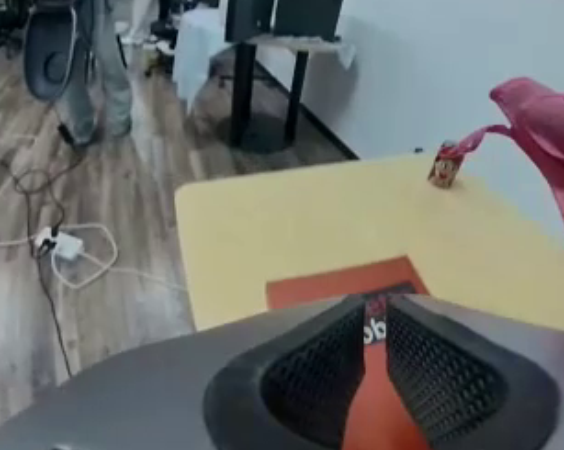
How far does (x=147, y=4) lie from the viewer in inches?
108.77

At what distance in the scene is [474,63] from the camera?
842 millimetres

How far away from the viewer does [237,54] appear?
4.628 ft

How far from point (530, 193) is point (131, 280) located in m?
1.638

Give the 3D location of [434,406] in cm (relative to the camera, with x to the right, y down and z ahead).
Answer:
(4.7, 6.6, 8.2)

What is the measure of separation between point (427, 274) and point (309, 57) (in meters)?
2.143

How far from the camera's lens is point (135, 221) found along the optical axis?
1.350m

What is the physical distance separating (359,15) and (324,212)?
1.632 metres

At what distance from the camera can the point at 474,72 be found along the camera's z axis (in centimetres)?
85.6

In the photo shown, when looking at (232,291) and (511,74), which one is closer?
(232,291)

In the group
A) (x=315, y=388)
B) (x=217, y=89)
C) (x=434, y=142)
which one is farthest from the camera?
(x=217, y=89)

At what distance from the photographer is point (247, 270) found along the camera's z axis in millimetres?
347

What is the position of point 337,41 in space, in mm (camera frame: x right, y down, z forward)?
(257, -1017, 1309)

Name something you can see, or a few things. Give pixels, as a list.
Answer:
- red cover [384, 438]

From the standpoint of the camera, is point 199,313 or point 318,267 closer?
point 199,313

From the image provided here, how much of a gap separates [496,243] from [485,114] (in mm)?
849

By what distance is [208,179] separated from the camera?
1.603 m

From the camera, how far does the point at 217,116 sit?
2084 millimetres
